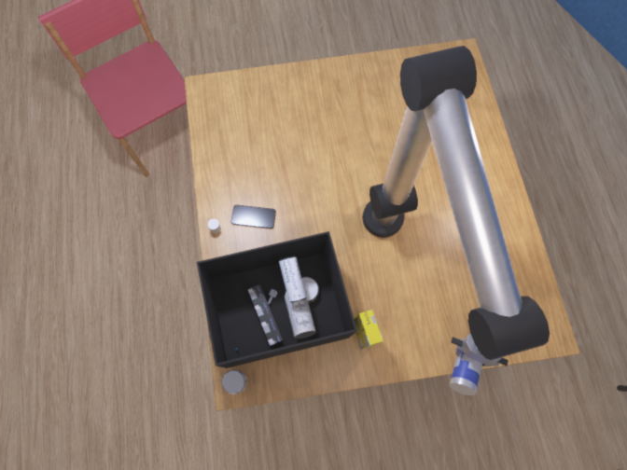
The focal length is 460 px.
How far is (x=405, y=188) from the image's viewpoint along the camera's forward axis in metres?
1.315

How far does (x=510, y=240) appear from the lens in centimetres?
162.6

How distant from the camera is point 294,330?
1.397 metres

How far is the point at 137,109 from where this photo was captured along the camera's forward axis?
219.6 cm

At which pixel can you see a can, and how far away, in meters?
(292, 279), 1.374 meters

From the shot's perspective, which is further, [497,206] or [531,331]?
[497,206]

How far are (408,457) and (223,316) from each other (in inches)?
50.49

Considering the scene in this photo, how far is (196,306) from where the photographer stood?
2376 mm

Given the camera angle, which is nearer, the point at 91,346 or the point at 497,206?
the point at 497,206

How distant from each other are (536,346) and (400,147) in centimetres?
53.7

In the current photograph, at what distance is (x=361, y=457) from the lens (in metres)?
2.196

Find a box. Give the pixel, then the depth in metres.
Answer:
(367, 330), 1.324 metres

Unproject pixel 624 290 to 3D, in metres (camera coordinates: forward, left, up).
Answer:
(2.498, -1.609, -0.288)

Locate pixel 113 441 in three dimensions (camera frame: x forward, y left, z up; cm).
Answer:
(216.4, 95.7, -98.7)

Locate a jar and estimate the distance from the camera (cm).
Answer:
(234, 381), 135.2 cm

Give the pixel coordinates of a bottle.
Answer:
[300, 318]

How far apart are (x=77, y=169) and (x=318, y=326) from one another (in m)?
1.866

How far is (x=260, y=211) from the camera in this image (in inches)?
63.50

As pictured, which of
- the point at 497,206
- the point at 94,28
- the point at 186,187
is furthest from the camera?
the point at 186,187

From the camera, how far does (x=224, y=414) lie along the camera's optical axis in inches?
87.57

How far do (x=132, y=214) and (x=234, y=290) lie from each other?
4.168ft
